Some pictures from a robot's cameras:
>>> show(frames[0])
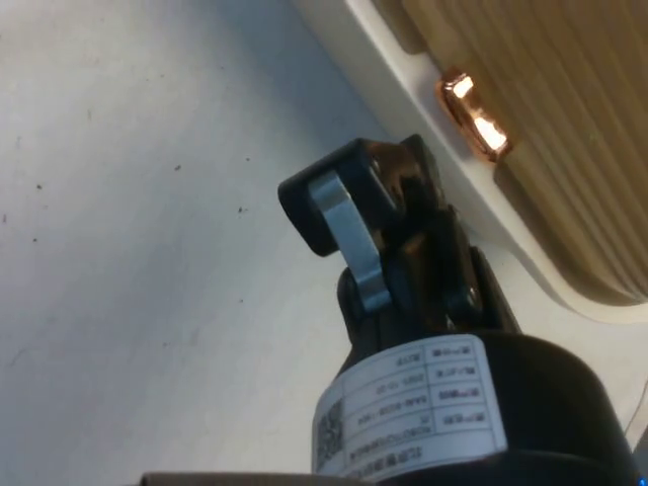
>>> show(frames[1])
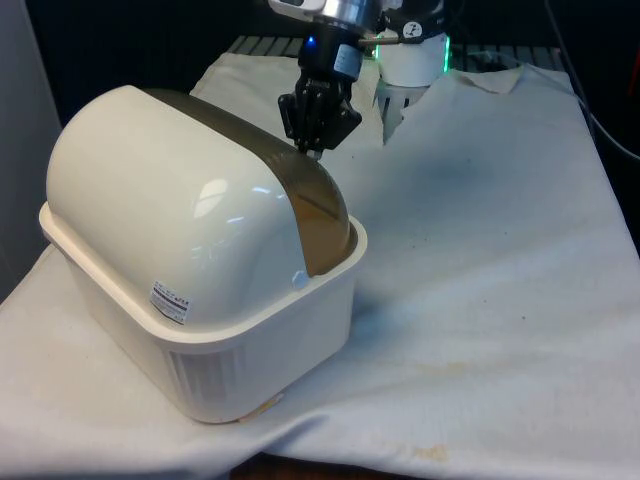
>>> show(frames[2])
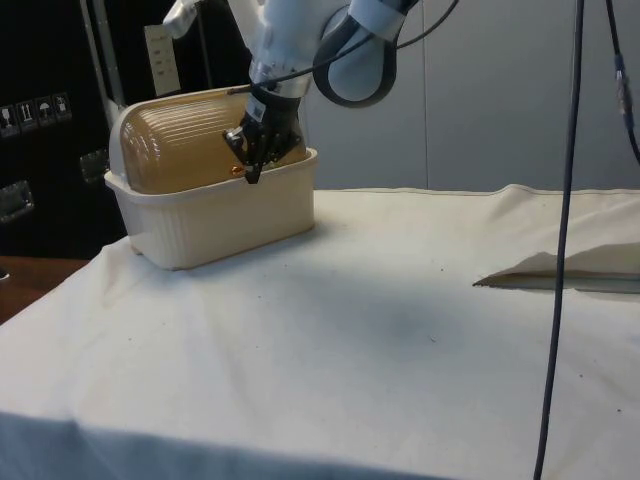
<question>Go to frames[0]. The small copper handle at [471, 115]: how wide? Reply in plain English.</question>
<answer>1.1 centimetres</answer>
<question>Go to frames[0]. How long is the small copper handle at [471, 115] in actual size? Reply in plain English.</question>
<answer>4.1 centimetres.</answer>
